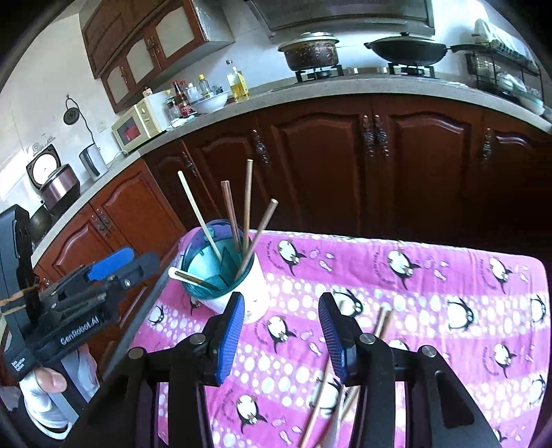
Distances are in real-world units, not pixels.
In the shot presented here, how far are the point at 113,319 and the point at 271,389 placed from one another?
24.0 centimetres

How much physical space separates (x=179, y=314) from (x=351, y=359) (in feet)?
1.342

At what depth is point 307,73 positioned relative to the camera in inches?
27.00

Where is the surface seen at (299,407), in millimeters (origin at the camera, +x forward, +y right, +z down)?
(222, 28, 217)

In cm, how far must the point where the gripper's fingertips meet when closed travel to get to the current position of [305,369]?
19.6

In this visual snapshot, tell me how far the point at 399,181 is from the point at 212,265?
2.200ft

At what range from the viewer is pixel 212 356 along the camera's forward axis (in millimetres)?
74

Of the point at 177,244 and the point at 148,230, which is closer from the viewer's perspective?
the point at 148,230

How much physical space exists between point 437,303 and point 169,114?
1.560 meters

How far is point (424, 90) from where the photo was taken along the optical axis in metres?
0.373

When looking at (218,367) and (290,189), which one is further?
(290,189)

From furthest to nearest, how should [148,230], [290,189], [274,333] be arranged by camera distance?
1. [148,230]
2. [290,189]
3. [274,333]

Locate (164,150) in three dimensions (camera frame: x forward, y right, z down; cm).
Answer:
(89.7, -58.1, -48.5)

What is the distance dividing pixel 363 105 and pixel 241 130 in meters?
0.450

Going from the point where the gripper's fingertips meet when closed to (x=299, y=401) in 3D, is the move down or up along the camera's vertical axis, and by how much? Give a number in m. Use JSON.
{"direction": "down", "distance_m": 0.174}

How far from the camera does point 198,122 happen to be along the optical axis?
0.723 meters

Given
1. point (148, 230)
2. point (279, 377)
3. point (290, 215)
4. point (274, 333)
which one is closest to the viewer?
point (279, 377)

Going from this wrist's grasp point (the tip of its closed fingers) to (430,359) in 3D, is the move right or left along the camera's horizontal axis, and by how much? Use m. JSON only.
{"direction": "right", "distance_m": 0.060}

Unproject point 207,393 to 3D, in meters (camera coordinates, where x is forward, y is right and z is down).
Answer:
(0.262, -0.111, 0.233)

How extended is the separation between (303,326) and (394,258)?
0.176 meters

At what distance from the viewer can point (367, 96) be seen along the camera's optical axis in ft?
1.575

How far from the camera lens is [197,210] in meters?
0.309

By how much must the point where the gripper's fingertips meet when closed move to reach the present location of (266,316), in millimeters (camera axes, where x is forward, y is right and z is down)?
(216, -20, 84)

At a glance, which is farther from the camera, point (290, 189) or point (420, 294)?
point (290, 189)

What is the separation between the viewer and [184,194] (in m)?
1.108

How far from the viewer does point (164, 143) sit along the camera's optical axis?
0.860 meters

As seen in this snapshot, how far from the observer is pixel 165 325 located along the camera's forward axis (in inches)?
14.89
